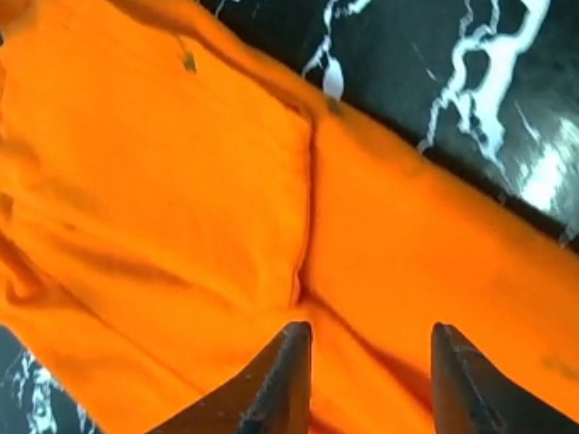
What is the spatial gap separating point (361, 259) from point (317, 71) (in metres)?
0.067

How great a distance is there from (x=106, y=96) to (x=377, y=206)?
0.131 m

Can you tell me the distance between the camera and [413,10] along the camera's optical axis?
0.663ft

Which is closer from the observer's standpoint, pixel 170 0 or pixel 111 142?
pixel 170 0

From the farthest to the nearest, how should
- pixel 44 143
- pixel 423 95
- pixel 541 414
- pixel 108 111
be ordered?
pixel 44 143 → pixel 108 111 → pixel 423 95 → pixel 541 414

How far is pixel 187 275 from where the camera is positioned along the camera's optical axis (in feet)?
0.836

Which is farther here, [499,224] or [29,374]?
[29,374]

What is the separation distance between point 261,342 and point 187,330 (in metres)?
0.041

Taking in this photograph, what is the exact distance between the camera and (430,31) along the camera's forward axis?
0.654 feet

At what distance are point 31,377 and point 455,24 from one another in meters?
0.310

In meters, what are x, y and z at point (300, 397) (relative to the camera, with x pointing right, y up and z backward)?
(0.002, -0.034, -0.125)

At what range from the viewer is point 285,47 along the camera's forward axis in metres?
0.237

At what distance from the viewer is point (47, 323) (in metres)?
0.335

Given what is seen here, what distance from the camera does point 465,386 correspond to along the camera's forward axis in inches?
3.93

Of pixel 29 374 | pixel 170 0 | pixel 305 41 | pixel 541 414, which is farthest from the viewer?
pixel 29 374

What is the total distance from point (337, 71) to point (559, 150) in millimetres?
81

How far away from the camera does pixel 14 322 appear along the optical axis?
0.353m

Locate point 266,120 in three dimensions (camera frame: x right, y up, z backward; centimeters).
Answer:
(-0.7, 3.2, -22.3)

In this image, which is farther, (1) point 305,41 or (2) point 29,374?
(2) point 29,374

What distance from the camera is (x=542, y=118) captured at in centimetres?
17.9

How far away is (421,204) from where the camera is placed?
19.2cm

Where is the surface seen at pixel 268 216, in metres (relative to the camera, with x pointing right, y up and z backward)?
(-0.007, 0.000, -0.229)

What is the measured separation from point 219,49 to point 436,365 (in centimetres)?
15.1
